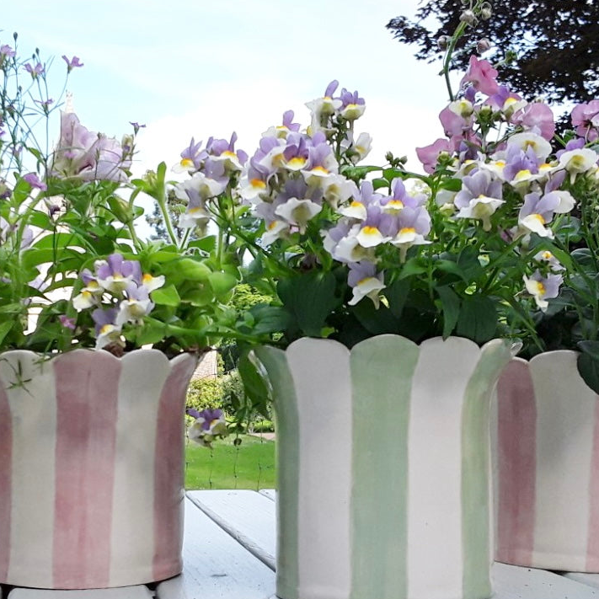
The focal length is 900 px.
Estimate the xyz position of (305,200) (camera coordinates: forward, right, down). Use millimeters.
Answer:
(547, 4, -60)

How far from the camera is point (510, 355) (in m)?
0.64

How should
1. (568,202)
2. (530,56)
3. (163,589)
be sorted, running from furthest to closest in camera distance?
(530,56) → (163,589) → (568,202)

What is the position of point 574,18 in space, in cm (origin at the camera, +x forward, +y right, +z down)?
(570, 176, -179)

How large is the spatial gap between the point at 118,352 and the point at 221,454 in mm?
3885

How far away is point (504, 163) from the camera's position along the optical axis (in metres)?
0.55

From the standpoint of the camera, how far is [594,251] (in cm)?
79

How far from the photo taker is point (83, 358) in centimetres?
64

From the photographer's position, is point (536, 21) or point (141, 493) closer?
point (141, 493)

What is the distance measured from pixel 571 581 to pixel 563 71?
4949mm

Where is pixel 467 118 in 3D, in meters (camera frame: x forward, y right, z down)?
(0.64, 0.12, -0.13)

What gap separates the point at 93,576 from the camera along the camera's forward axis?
2.15 feet

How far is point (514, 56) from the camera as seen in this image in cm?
74

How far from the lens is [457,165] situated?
2.05ft

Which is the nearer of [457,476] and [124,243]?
[457,476]

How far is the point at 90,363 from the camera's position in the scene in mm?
643

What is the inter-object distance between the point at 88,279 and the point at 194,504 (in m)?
0.55

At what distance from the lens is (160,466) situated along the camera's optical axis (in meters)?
0.68

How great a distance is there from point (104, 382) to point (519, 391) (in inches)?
13.3

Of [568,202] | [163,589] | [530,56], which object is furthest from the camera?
[530,56]

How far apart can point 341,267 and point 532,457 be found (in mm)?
267

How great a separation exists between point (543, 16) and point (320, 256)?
573 centimetres

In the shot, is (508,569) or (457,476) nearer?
(457,476)
